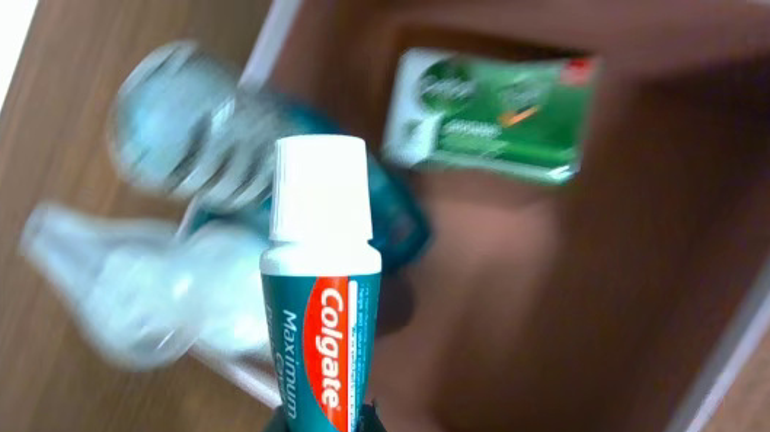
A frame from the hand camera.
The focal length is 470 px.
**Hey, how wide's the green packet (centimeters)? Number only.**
4.9

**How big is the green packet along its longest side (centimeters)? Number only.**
8.7

